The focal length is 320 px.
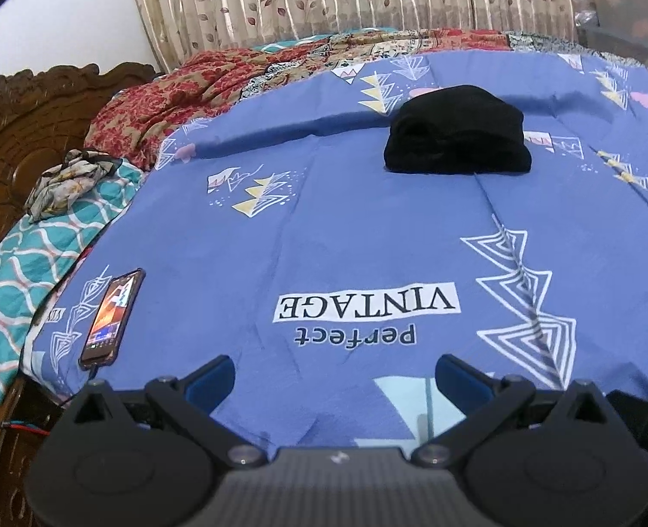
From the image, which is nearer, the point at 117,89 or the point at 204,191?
the point at 204,191

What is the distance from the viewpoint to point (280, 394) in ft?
0.73

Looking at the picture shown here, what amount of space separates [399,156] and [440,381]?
1.198 ft

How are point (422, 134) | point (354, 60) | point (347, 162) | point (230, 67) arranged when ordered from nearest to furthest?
point (422, 134), point (347, 162), point (354, 60), point (230, 67)

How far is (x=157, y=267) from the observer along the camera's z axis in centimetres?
41.0

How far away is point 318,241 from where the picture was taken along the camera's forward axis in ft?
1.16

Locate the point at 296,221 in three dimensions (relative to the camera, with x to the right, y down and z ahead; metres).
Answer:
(-0.033, -0.052, 0.392)

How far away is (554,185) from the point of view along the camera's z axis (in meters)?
0.33

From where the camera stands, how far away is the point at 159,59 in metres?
1.14

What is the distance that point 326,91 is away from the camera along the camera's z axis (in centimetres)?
62.1

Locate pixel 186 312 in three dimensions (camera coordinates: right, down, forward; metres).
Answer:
(-0.151, 0.052, 0.323)

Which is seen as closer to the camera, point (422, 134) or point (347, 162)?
point (422, 134)

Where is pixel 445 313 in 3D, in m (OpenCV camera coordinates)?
(0.098, 0.040, 0.244)

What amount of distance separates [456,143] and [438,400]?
329 millimetres

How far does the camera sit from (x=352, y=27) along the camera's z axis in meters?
1.05

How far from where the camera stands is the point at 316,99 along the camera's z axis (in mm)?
620

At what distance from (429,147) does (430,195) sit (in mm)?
78

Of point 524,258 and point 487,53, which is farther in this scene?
point 487,53

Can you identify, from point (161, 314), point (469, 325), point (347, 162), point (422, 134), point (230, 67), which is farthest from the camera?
point (230, 67)

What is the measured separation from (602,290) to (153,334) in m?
0.46

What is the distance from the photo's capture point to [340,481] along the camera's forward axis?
4.9 centimetres

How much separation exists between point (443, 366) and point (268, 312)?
0.650 feet

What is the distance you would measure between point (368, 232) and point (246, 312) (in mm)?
154
